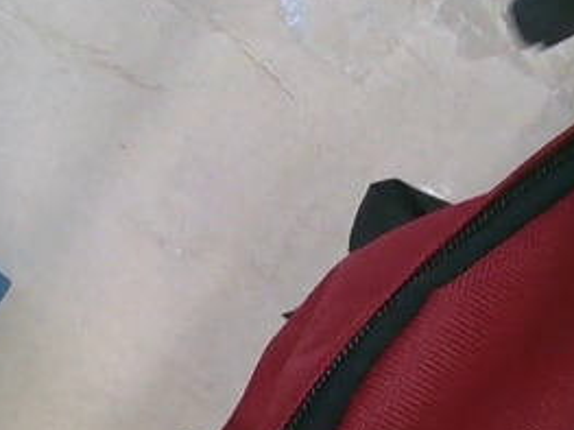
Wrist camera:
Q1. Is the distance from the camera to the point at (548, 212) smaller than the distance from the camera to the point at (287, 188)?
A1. yes

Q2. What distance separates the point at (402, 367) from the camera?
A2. ~157mm

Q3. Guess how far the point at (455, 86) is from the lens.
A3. ~383mm

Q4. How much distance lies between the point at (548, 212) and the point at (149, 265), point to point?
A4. ~216mm

